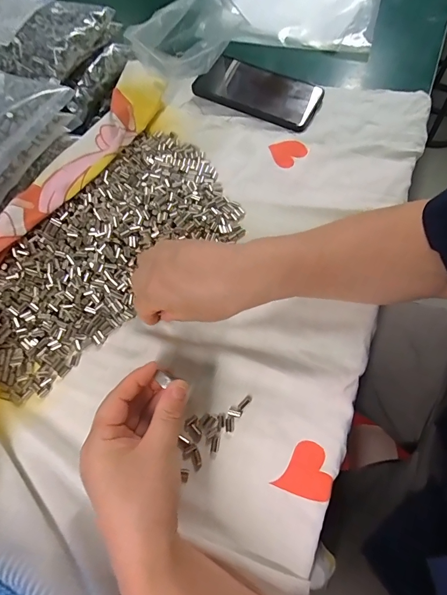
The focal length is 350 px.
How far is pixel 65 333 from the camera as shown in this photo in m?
0.345

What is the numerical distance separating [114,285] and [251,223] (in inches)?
6.28

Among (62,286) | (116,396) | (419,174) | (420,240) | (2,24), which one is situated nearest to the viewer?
(116,396)

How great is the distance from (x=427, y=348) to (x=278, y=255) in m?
0.272

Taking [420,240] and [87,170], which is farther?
[87,170]

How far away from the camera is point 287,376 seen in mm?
305

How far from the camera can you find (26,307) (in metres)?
0.351

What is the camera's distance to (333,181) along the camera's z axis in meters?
0.402

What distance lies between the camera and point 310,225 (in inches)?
14.80

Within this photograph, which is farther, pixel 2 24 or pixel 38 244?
pixel 2 24

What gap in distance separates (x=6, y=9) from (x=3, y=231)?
29.4cm

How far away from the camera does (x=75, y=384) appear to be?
32.8cm

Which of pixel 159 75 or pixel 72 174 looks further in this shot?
pixel 159 75

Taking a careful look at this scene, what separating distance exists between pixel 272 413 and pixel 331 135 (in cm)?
33.8

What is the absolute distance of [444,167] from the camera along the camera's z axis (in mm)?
1440

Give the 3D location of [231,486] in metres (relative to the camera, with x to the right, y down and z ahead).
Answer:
(0.007, 0.152, 0.280)

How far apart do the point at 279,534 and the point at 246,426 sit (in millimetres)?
81

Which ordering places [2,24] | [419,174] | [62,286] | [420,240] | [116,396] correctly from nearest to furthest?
1. [116,396]
2. [420,240]
3. [62,286]
4. [2,24]
5. [419,174]

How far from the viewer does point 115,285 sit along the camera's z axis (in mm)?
356

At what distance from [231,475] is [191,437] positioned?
44 millimetres

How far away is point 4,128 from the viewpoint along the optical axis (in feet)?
1.122

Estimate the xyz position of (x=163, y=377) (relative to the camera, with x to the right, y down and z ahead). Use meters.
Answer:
(-0.046, 0.061, 0.270)

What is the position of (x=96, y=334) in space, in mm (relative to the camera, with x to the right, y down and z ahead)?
(-123, 36, 345)
